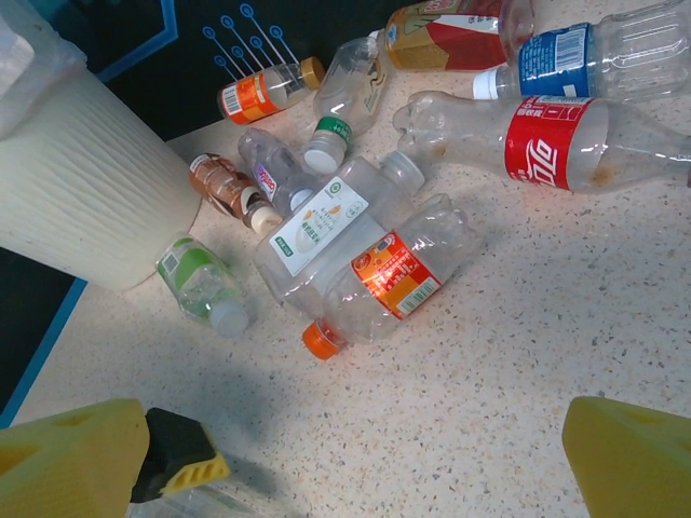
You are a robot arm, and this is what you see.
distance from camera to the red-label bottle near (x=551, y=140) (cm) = 27.5
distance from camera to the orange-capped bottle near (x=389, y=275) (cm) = 29.9
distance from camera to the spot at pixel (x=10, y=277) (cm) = 66.0
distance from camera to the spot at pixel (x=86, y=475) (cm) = 7.4
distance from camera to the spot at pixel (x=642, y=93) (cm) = 30.6
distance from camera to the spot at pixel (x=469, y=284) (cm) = 31.9
